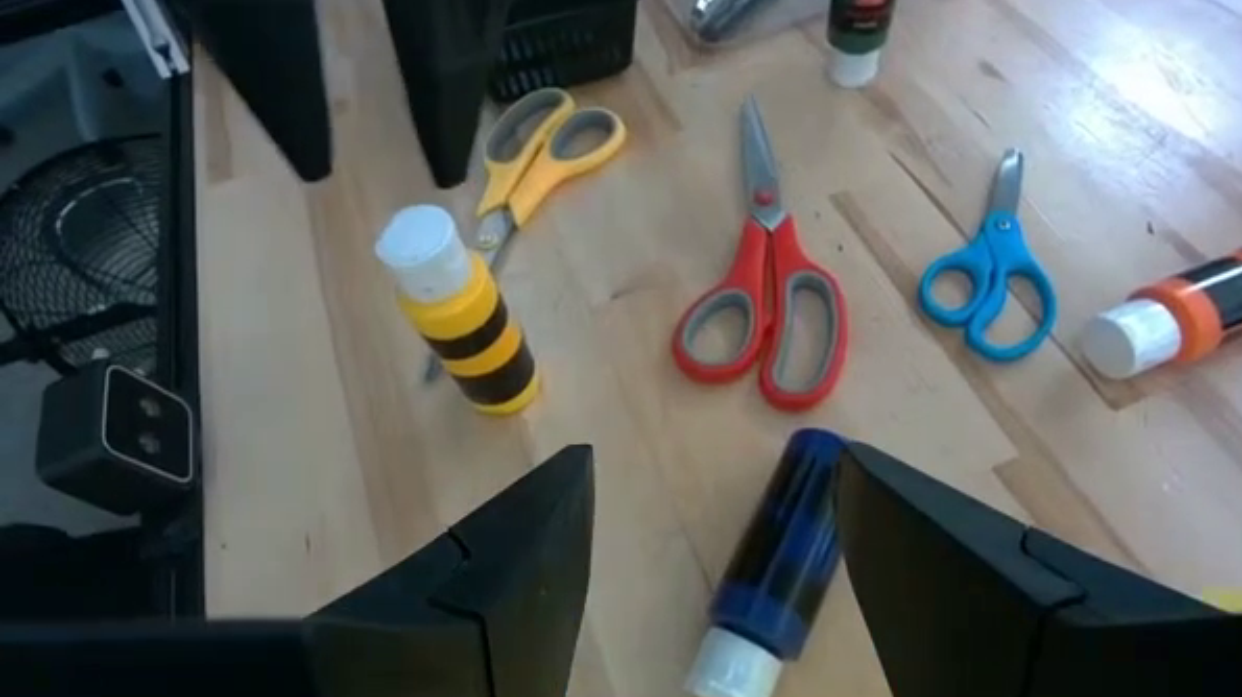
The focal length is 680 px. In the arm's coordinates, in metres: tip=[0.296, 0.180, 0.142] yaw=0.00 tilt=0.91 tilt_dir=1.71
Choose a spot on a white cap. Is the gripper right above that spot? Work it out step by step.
White cap: at (735, 670)
Where the gripper would land: (764, 624)
Gap right in the image ~ -0.010 m
Gap up in the image ~ -0.014 m
Image right, in the arm's axes = (cos(yaw), sin(yaw)) = (cos(0.00), sin(0.00)) = (1.000, 0.000)
Image up, in the arm's axes = (-sin(yaw), cos(yaw)) = (0.000, 1.000)
Move = gap right * image right + gap up * image up = -0.010 * (1.000, 0.000) + (-0.014) * (0.000, 1.000) = (-0.010, -0.014) m
Target = tip + move = (0.296, 0.180) + (-0.010, -0.014) = (0.286, 0.166) m
Distance to move = sqrt((-0.010)**2 + (-0.014)**2) = 0.017 m
Lined up (within 0.02 m)? 0.017 < 0.02, so yes
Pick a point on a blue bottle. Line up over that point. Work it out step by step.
Blue bottle: at (785, 558)
Where the gripper would land: (764, 624)
Gap right in the image ~ 0.008 m
Gap up in the image ~ 0.020 m
Image right, in the arm's axes = (cos(yaw), sin(yaw)) = (cos(0.00), sin(0.00)) = (1.000, 0.000)
Image up, in the arm's axes = (-sin(yaw), cos(yaw)) = (0.000, 1.000)
Move = gap right * image right + gap up * image up = 0.008 * (1.000, 0.000) + 0.020 * (0.000, 1.000) = (0.008, 0.020) m
Target = tip + move = (0.296, 0.180) + (0.008, 0.020) = (0.304, 0.200) m
Distance to move = sqrt(0.008**2 + 0.020**2) = 0.022 m
Already lined up (within 0.02 m)? 0.022 >= 0.02, so no
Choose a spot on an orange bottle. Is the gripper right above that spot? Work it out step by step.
Orange bottle: at (1232, 297)
Where the gripper would land: (764, 624)
Gap right in the image ~ 0.186 m
Gap up in the image ~ 0.115 m
Image right, in the arm's axes = (cos(yaw), sin(yaw)) = (cos(0.00), sin(0.00)) = (1.000, 0.000)
Image up, in the arm's axes = (-sin(yaw), cos(yaw)) = (0.000, 1.000)
Move = gap right * image right + gap up * image up = 0.186 * (1.000, 0.000) + 0.115 * (0.000, 1.000) = (0.186, 0.115) m
Target = tip + move = (0.296, 0.180) + (0.186, 0.115) = (0.482, 0.295) m
Distance to move = sqrt(0.186**2 + 0.115**2) = 0.219 m
Lined up (within 0.02 m)? 0.219 >= 0.02, so no
